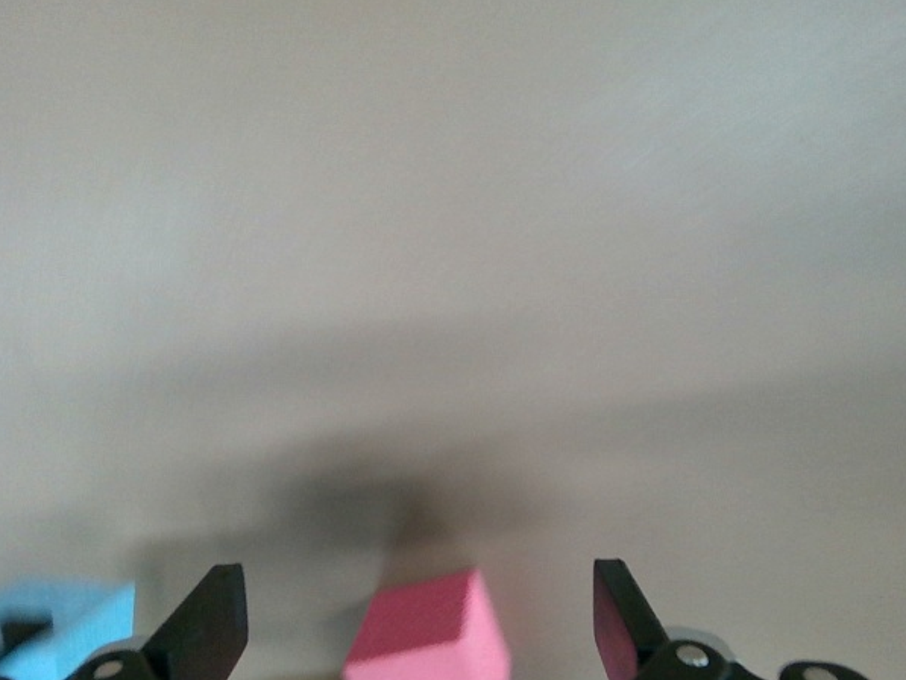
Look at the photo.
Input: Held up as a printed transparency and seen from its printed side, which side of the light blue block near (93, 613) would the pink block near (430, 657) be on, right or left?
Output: right
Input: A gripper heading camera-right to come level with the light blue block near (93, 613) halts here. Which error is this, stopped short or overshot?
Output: overshot
